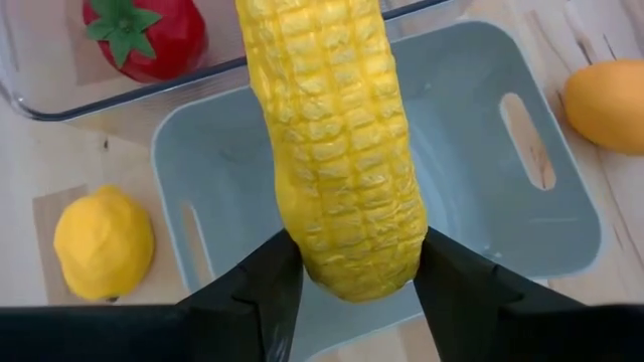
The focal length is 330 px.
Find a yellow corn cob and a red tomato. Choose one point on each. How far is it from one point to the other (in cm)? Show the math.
Yellow corn cob: at (318, 51), depth ≈ 7.4 cm
Red tomato: at (177, 35), depth ≈ 19.3 cm
Gap across the image ≈ 10.5 cm
Depth gap = 19.3 - 7.4 = 11.9 cm
Straight-line distance = sqrt(gap across the image^2 + depth gap^2) = sqrt(10.5^2 + 11.9^2) = 15.9 cm
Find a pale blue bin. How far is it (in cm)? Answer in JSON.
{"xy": [528, 226], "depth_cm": 19.2}
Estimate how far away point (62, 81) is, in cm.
24.3
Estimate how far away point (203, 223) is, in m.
0.18
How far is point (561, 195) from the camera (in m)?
0.17
